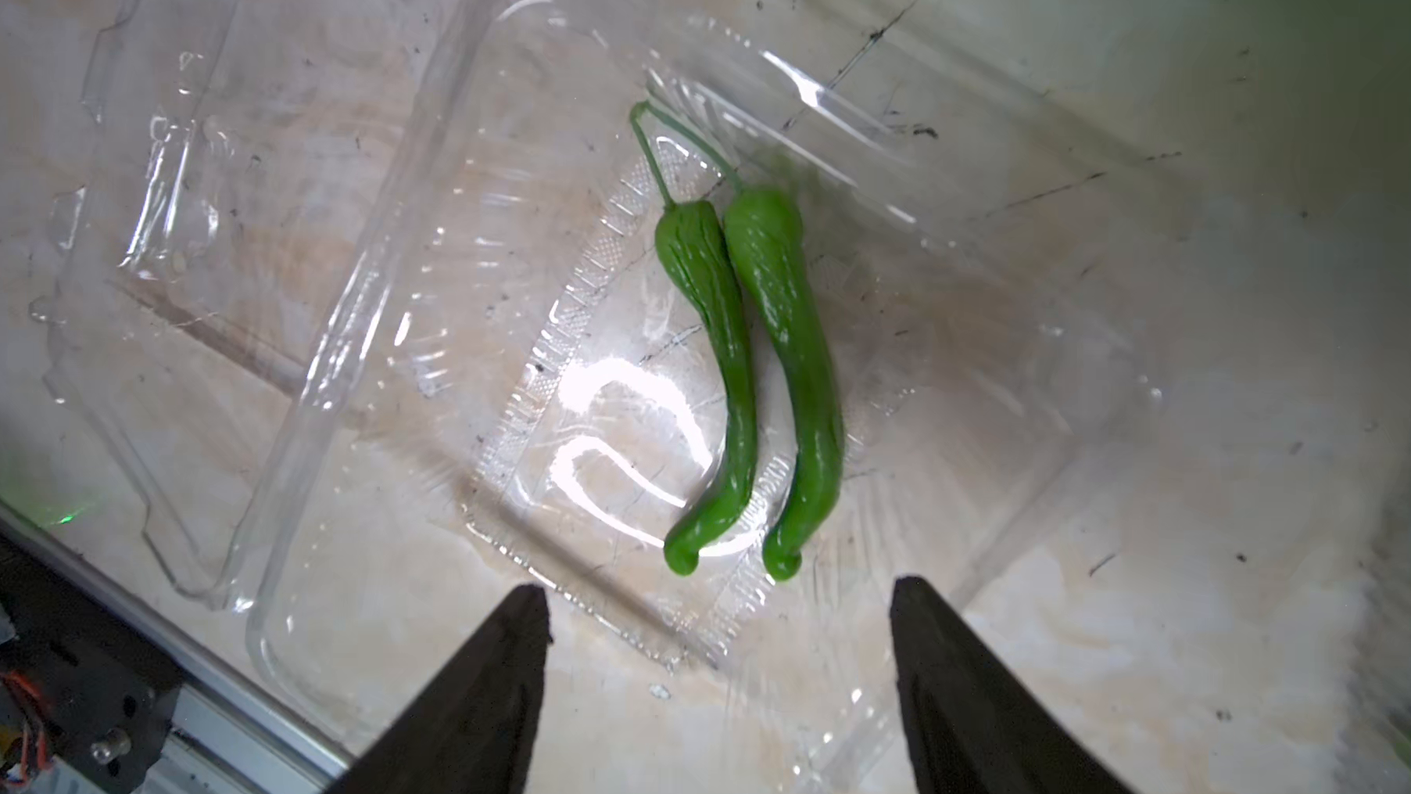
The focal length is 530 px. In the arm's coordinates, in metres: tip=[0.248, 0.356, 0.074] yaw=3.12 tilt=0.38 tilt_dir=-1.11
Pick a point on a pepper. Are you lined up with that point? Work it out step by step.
Pepper: pixel (689, 236)
Where the gripper would land: (750, 489)
Gap right in the picture: about -0.015 m
Gap up in the picture: about 0.068 m
Picture right, in the arm's axes = (cos(yaw), sin(yaw)) = (cos(3.12), sin(3.12)) = (-1.000, 0.022)
Picture up, in the arm's axes = (-sin(yaw), cos(yaw)) = (-0.022, -1.000)
Move = gap right * picture right + gap up * picture up = -0.015 * (-1.000, 0.022) + 0.068 * (-0.022, -1.000) = (0.014, -0.068) m
New position = tip + move = (0.248, 0.356) + (0.014, -0.068) = (0.262, 0.288) m
Distance to move = sqrt(0.014^2 + (-0.068)^2) = 0.069 m
Lined up (within 0.02 m)? 0.069 >= 0.02, so no
